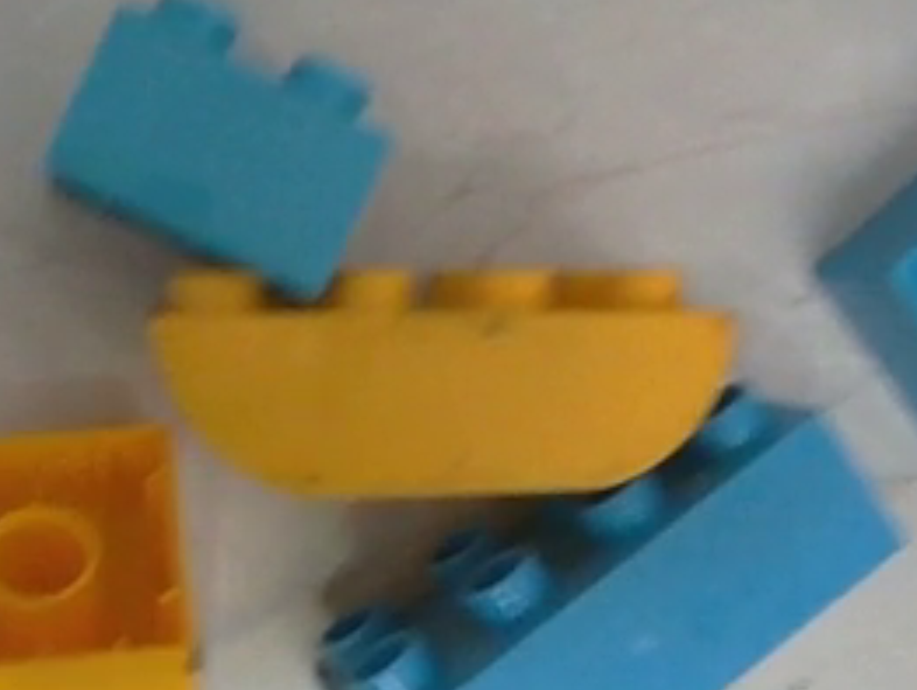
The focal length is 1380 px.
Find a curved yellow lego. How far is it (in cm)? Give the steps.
Location: (435, 387)
Endpoints: (165, 382), (722, 386)
Span in pixels = sqrt((722 - 165)^2 + (386 - 382)^2) = 557 px
Physical span: about 6.1 cm
Distance from the camera = focal length * physical span / span in pixels = 1380 * 6.1 / 557 = 15.1 cm
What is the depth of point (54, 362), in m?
0.168
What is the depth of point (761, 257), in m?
0.186
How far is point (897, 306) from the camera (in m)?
0.173
